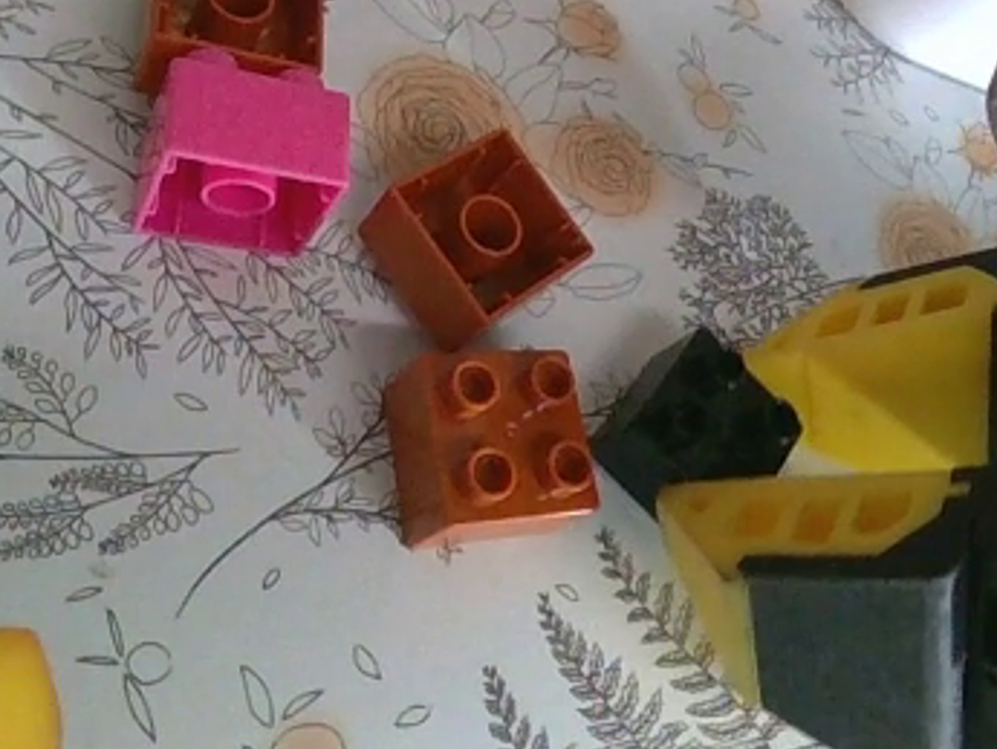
the black block at 692,420 horizontal side vs hand - right
vertical error from the tool axis to the pink block at 249,146, wrist view - up by 7 millimetres
the black block at 692,420 distance along gripper axis - 125 millimetres
